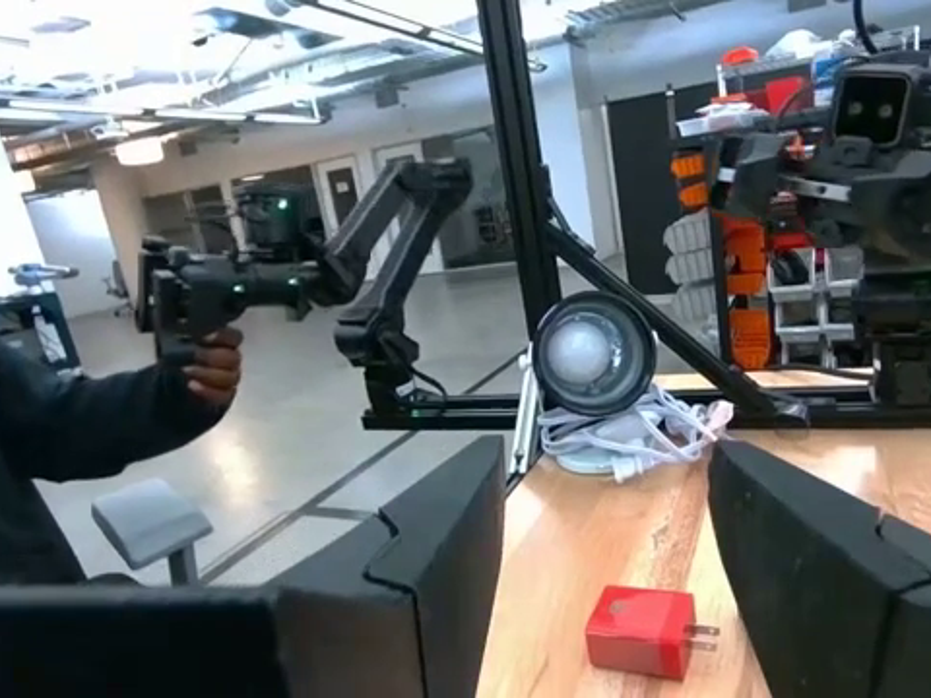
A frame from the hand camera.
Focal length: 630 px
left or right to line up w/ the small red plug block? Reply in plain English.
I'm going with right.

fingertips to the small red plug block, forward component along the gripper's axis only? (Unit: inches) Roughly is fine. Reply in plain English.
Close to 7 in.

